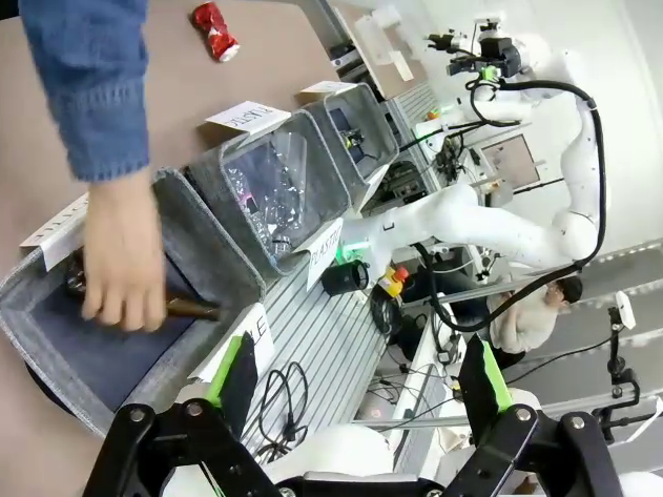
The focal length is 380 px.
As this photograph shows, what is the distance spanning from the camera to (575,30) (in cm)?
221.7

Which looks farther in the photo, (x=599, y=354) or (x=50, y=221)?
(x=599, y=354)

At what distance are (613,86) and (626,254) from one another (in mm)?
1708

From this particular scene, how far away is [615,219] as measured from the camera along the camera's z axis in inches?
115.48

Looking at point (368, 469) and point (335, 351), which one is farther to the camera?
point (335, 351)

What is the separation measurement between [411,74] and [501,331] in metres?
1.866

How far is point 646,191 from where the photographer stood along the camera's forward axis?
2.652m

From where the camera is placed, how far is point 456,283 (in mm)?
2311

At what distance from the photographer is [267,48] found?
0.825 m

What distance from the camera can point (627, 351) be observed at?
7.727 feet

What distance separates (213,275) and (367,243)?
0.611 metres

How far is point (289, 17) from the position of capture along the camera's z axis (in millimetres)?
950

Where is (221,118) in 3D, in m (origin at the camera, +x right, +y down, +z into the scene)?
(-0.179, -0.213, 0.576)

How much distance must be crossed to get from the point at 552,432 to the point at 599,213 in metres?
0.876

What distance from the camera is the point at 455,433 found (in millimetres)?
1208

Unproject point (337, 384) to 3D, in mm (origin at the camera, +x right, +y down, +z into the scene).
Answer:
(16, 359, 962)

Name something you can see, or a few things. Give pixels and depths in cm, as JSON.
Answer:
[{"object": "red can", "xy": [214, 17], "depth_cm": 64.7}]

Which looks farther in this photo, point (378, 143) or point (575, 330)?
point (575, 330)
